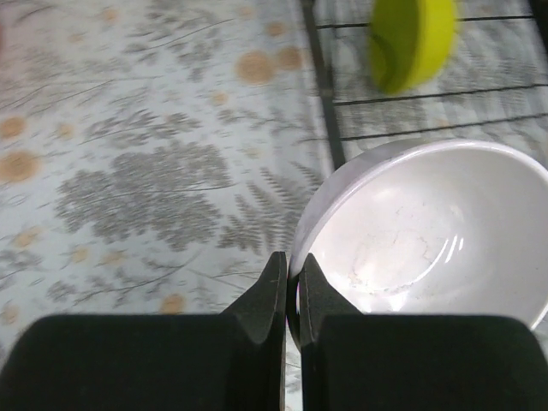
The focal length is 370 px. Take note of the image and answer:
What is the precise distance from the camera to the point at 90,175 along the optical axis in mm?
350

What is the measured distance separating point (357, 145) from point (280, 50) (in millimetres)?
132

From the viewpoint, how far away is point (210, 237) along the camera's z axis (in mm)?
344

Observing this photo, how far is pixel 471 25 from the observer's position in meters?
0.427

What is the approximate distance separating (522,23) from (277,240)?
1.292 ft

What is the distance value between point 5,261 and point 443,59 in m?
0.416

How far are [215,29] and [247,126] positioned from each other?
11.5 centimetres

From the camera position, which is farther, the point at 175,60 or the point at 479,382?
the point at 175,60

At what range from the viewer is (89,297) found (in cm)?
32.5

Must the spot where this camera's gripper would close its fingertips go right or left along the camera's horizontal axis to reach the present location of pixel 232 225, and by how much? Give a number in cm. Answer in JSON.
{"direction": "left", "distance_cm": 4.8}

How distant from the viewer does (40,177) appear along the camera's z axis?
346mm

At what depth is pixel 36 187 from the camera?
1.126ft

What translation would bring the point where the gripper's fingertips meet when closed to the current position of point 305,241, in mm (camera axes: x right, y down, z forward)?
(1, -9, -30)

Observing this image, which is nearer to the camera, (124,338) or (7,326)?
(124,338)

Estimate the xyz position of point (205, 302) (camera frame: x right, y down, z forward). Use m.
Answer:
(-0.060, 0.086, 0.330)

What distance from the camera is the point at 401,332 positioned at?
1.30 inches

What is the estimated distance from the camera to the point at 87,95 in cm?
36.8

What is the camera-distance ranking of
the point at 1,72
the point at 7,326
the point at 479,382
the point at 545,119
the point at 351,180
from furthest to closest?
1. the point at 545,119
2. the point at 1,72
3. the point at 7,326
4. the point at 351,180
5. the point at 479,382

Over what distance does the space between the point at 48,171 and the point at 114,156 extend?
5.8 cm

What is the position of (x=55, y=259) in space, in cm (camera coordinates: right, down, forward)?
(-18.8, 4.7, 33.0)

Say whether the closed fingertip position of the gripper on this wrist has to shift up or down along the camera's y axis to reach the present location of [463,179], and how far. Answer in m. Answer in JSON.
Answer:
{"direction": "up", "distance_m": 0.031}

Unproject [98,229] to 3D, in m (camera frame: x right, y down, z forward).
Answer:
(-0.155, 0.021, 0.339)

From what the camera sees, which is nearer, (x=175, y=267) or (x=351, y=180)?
(x=351, y=180)

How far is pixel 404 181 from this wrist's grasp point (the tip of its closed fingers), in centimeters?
5.7

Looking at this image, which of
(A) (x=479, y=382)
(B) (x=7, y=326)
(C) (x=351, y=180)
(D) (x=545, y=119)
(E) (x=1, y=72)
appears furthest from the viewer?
(D) (x=545, y=119)

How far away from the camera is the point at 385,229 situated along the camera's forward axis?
0.549 feet

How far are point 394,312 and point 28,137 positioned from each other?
0.353 meters
